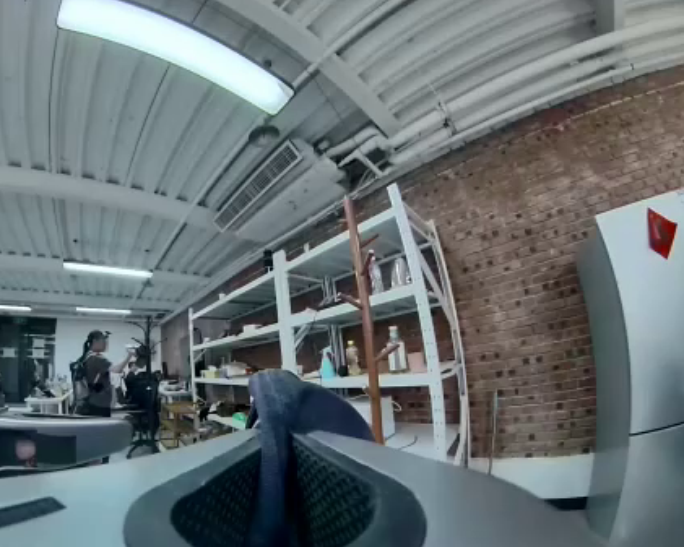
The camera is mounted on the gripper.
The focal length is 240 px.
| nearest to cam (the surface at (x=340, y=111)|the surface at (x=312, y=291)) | The surface at (x=340, y=111) |
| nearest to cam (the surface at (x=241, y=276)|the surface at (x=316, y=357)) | The surface at (x=316, y=357) |
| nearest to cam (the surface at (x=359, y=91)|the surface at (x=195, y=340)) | The surface at (x=359, y=91) |
